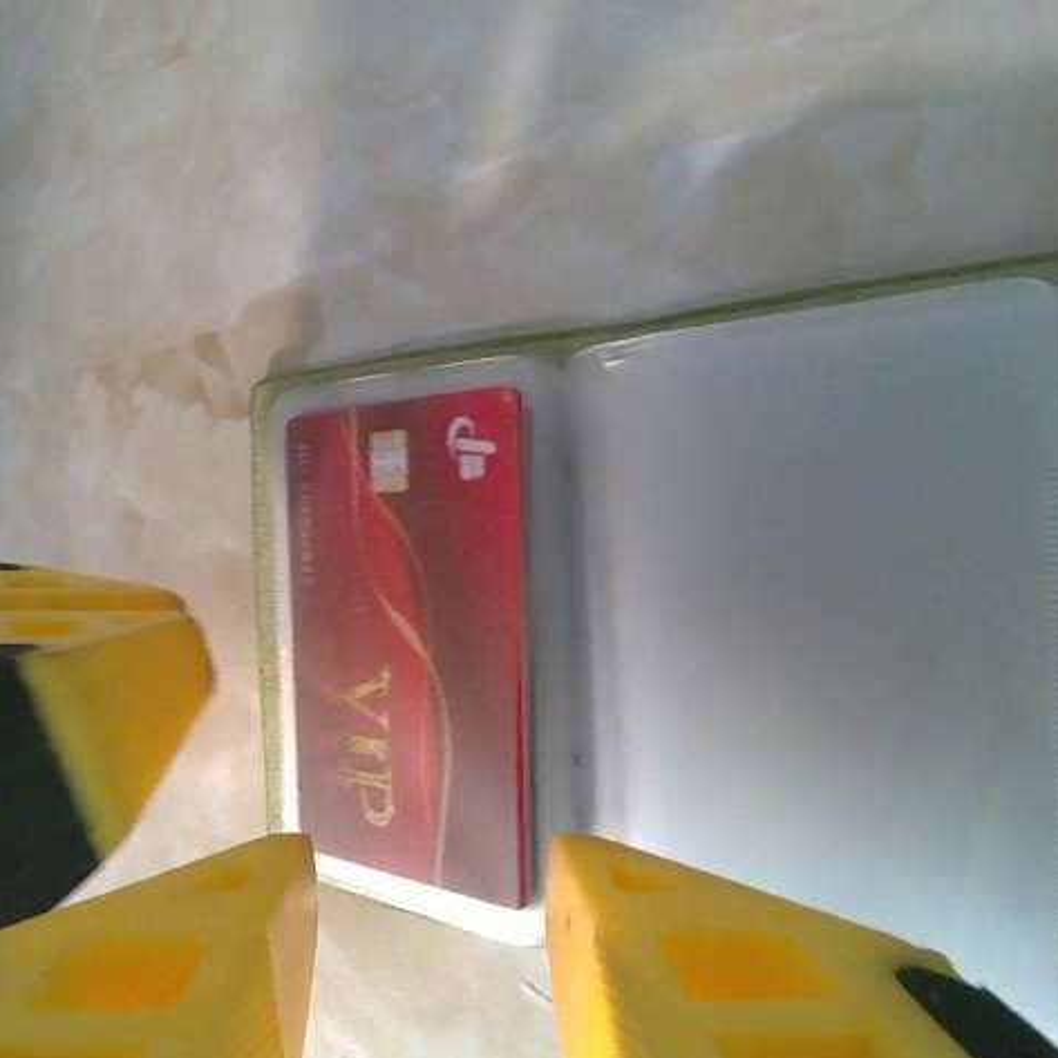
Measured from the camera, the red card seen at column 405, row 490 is 0.153 meters away.
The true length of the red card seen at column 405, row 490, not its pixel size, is 0.084 meters.
